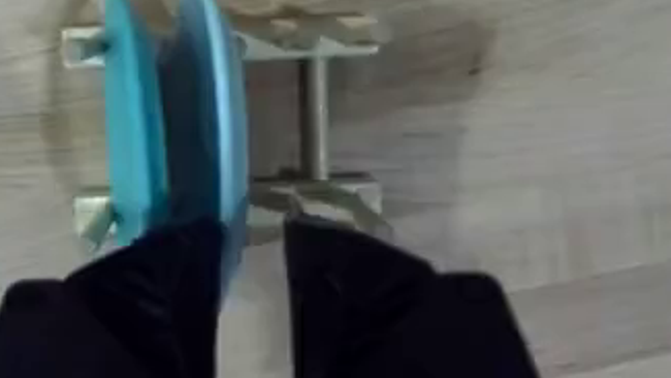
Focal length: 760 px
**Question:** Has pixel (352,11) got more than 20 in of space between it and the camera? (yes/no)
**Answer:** No

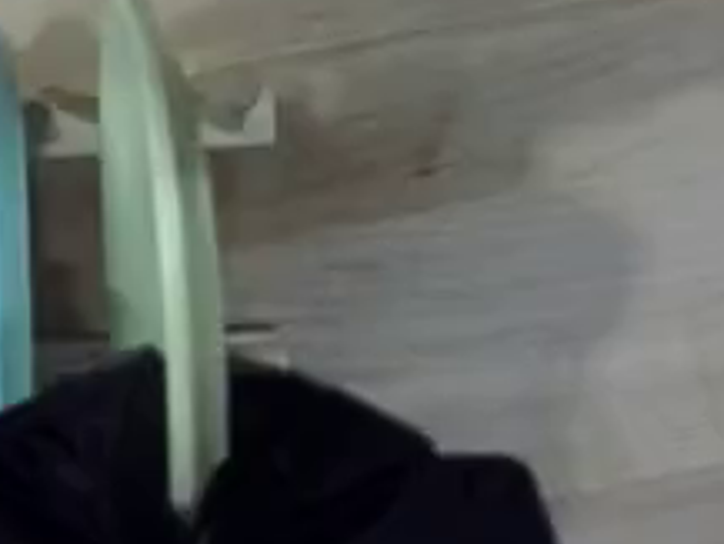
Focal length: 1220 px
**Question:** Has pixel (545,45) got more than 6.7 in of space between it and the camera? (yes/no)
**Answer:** Yes

